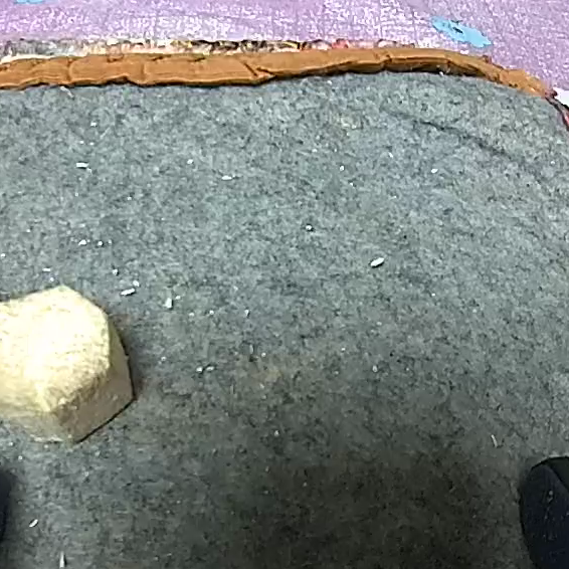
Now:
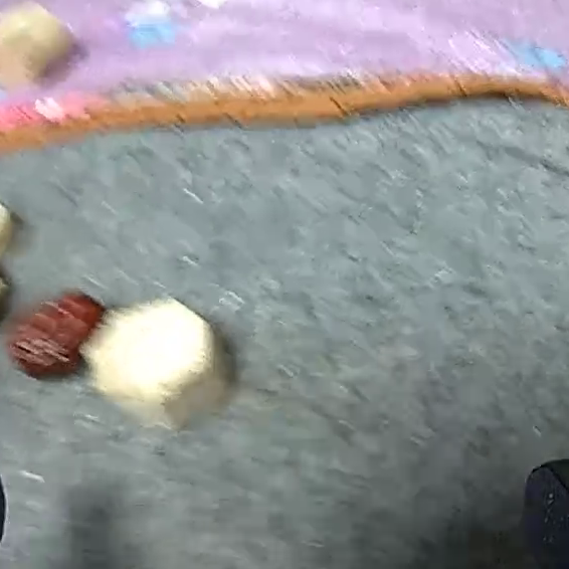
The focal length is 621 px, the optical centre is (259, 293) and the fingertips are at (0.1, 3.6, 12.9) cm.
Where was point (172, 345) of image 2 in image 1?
[65, 342]
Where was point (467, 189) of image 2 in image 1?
[396, 167]
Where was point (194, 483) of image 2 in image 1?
[98, 509]
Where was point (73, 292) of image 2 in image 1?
out of view
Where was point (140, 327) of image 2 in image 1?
[26, 320]
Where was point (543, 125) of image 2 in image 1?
[478, 101]
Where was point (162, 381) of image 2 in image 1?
[54, 386]
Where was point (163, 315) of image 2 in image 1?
[53, 306]
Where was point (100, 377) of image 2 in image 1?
out of view
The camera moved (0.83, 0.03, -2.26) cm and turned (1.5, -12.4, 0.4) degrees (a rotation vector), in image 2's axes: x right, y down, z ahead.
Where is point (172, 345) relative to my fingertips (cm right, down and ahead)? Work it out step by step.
In image 1: (65, 342)
Lens distortion: too large to triangulate
Depth by eye ≈ 12.9 cm
Right of the camera = (x - centre x) · depth / focal length = (172 - 259) · 12.9 / 621 = -1.8 cm
Down from the camera = (y - centre y) · depth / focal length = (345 - 293) · 12.9 / 621 = 1.1 cm
From the fingertips = (right, down, depth) - fingertips = (-1.8, 1.1, 12.9) - (0.1, 3.6, 12.9) = (-1.9, -2.5, 0.0) cm
If I closed now, would that point be between the fingertips? no
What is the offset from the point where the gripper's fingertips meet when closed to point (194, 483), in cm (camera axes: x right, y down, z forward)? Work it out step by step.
In image 1: (98, 509)
Lens distortion: too large to triangulate
Depth by eye ≈ 12.7 cm
Right of the camera = (x - centre x) · depth / focal length = (194 - 259) · 12.7 / 621 = -1.3 cm
Down from the camera = (y - centre y) · depth / focal length = (483 - 293) · 12.7 / 621 = 3.9 cm
From the fingertips = (right, down, depth) - fingertips = (-1.3, 3.9, 12.7) - (0.1, 3.6, 12.9) = (-1.4, 0.3, -0.2) cm
If I closed now, would that point be between the fingertips? yes
